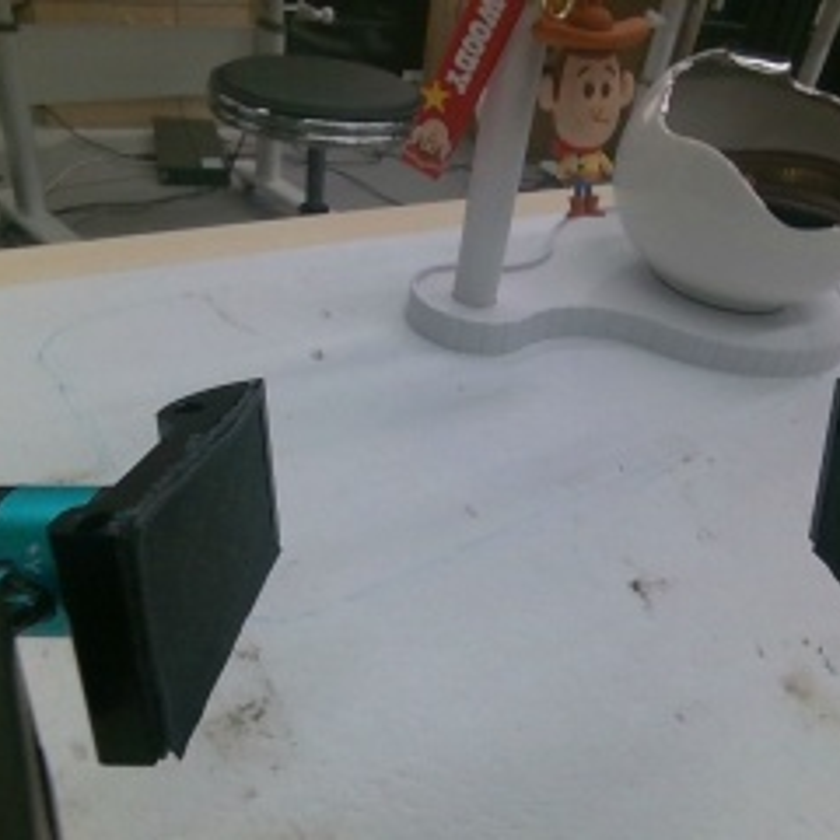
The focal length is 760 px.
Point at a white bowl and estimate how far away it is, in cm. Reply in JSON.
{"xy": [754, 236], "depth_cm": 32.9}
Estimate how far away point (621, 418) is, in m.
0.309
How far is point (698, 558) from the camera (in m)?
0.250
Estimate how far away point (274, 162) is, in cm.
205.4
